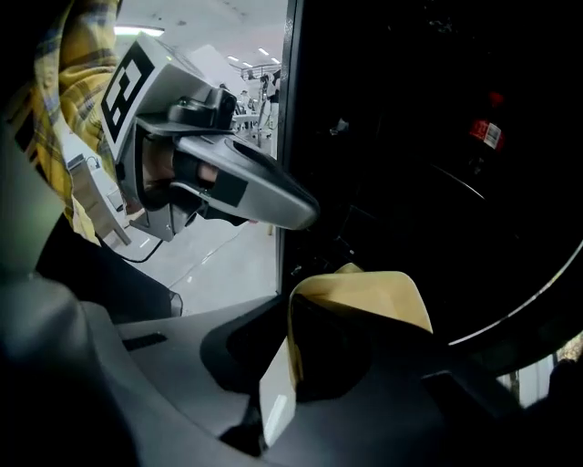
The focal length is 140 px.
(1) depth of the point at <261, 228>
I need it in cm.
Solution: 86.6 centimeters
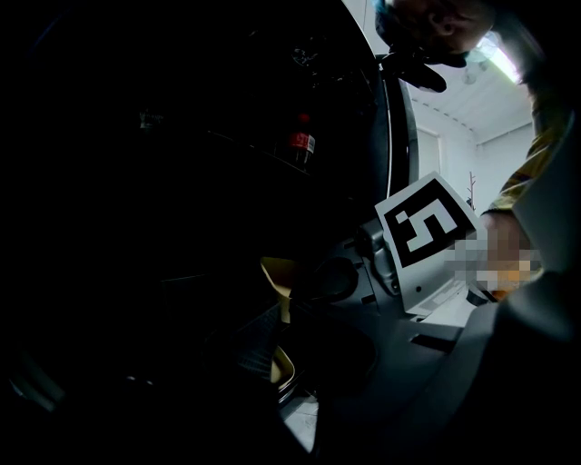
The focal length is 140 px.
(2) depth of the point at <370, 143>
I need it in cm.
Solution: 19.0 centimeters
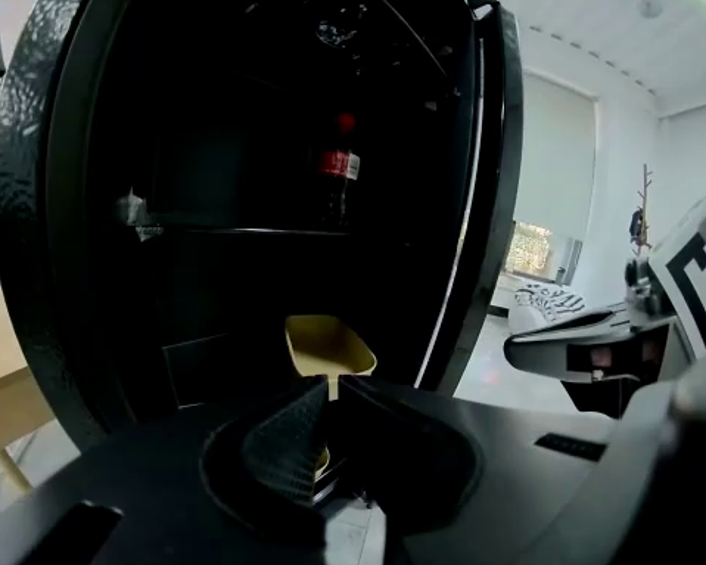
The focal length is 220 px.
(3) depth of the point at <506, 137>
I need it in cm.
Solution: 18.8 centimeters
